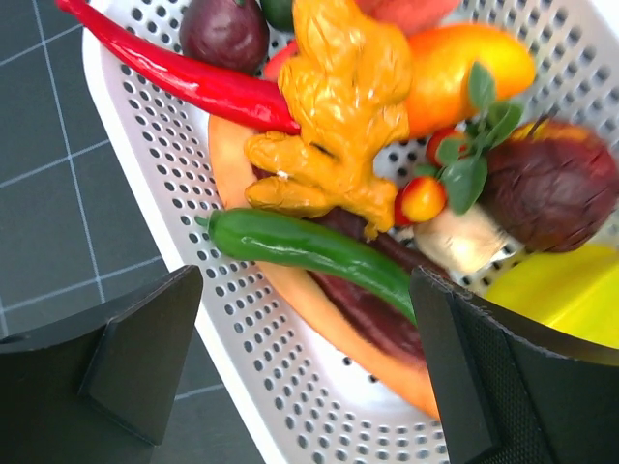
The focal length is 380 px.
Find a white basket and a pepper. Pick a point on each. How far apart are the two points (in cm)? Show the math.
White basket: pixel (310, 406), depth ~ 22.2 cm
Pepper: pixel (252, 101), depth ~ 22.2 cm
Difference in the image plane ~ 18.2 cm
Depth difference = 22.2 - 22.2 = 0.0 cm
Distance = sqrt(difference in the image plane**2 + depth difference**2) = sqrt(18.2**2 + 0.0**2) = 18.2 cm
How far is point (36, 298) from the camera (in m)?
0.32
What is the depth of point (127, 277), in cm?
30.3
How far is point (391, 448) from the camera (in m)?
0.22
